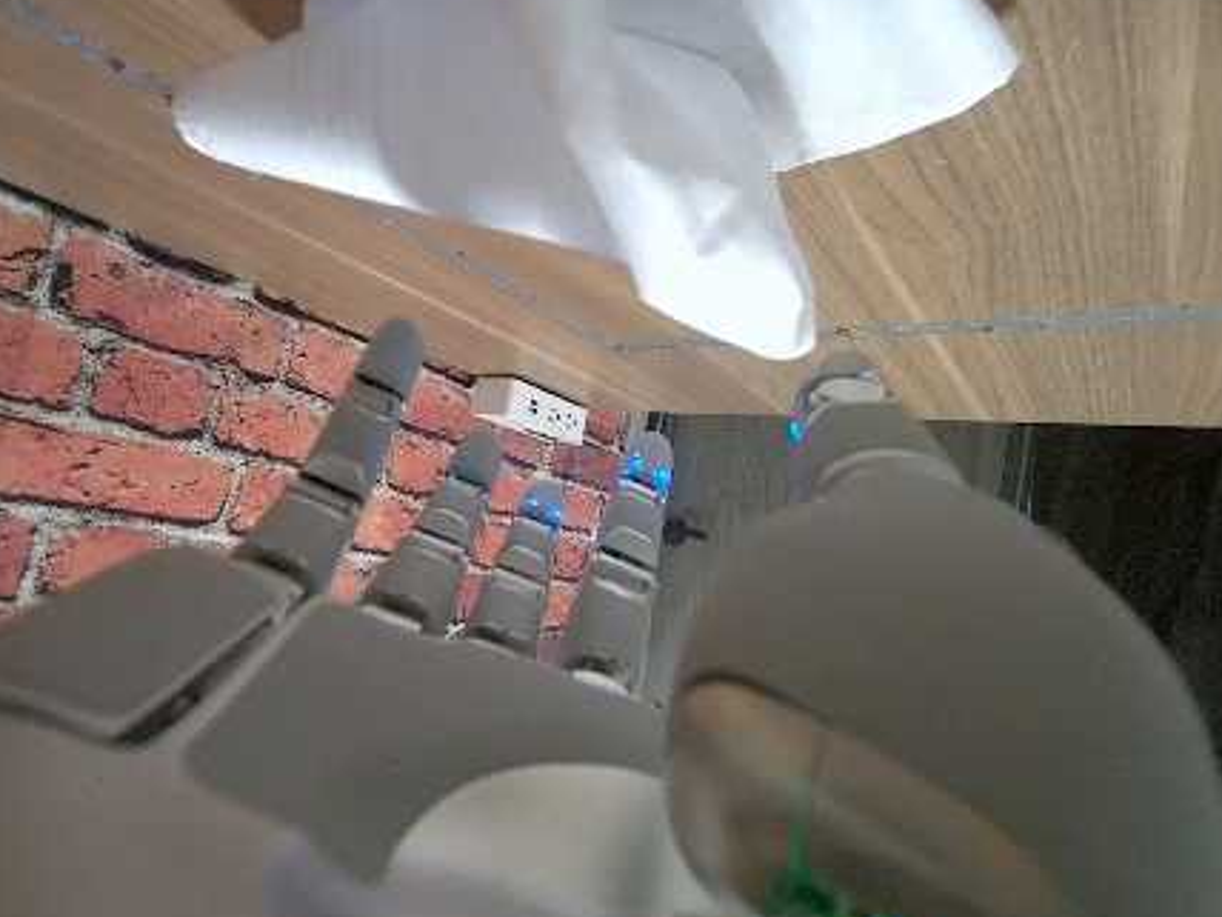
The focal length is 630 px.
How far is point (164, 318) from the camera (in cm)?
54.7
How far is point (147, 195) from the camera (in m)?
0.435
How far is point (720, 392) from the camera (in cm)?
62.8
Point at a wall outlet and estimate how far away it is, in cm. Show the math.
Position in the image: (515, 401)
Edge pixels: (472, 392), (582, 422)
Span in the image = √((582 - 472)² + (422 - 392)²) = 114 px
Real span ≈ 14.5 cm
Distance from the camera = focal length · real span / span in the image = 630 · 14.5 / 114 = 80.1 cm
